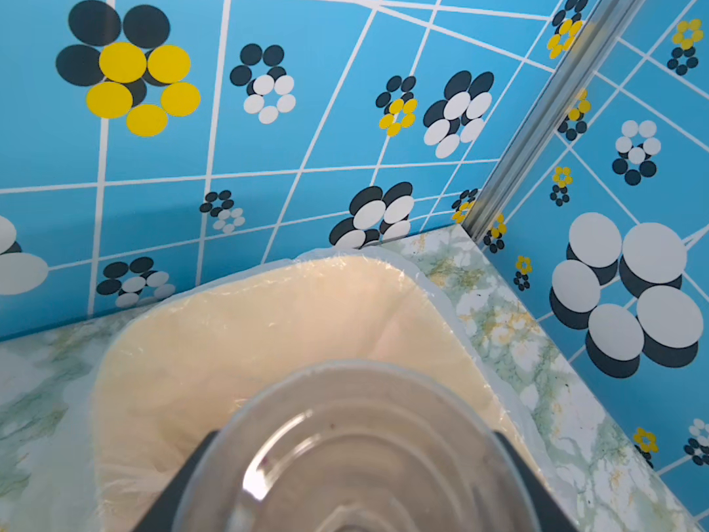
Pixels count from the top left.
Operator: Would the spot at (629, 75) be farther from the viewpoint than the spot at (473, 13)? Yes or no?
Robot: yes
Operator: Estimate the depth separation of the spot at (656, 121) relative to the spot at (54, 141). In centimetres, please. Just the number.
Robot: 20.5
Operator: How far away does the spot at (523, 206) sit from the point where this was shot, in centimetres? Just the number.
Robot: 75.5
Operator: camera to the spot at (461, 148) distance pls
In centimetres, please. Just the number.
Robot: 65.5
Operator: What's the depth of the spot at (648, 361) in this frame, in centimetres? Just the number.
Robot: 65.2
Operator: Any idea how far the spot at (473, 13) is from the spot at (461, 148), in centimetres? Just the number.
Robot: 21.8
